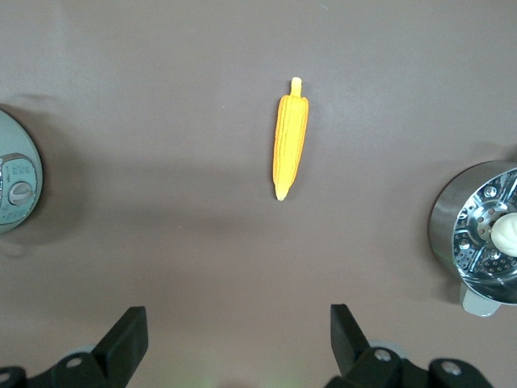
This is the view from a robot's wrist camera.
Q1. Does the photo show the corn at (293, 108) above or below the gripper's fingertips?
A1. Above

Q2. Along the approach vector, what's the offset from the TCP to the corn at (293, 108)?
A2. ~36.8 cm

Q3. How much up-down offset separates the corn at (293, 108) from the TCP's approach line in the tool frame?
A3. Up: 16.0 cm

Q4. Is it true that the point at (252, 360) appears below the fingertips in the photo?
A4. Yes

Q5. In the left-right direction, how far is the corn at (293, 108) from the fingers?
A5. Right: 6.8 cm

